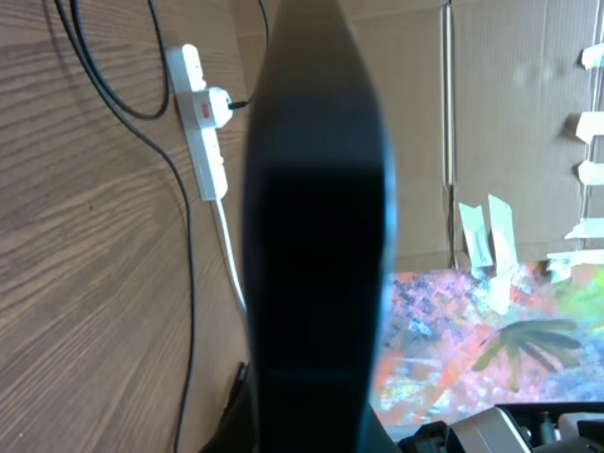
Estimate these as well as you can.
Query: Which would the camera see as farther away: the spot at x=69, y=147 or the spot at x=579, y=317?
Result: the spot at x=579, y=317
